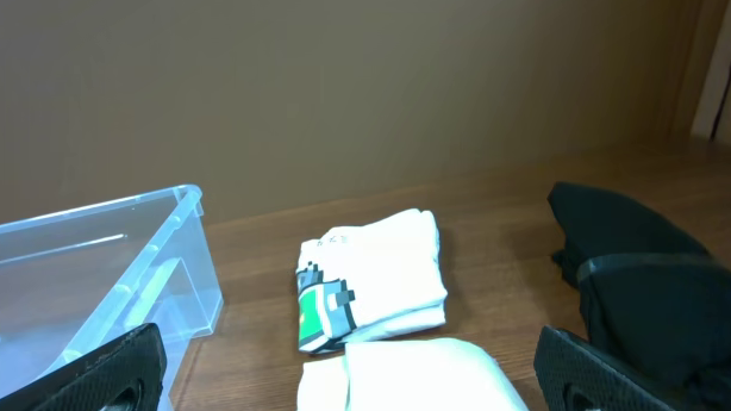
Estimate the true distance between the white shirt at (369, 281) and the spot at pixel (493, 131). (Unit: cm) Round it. 35 centimetres.
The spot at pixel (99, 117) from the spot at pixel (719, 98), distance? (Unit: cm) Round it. 91 centimetres.
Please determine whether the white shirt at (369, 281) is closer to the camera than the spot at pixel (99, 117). Yes.
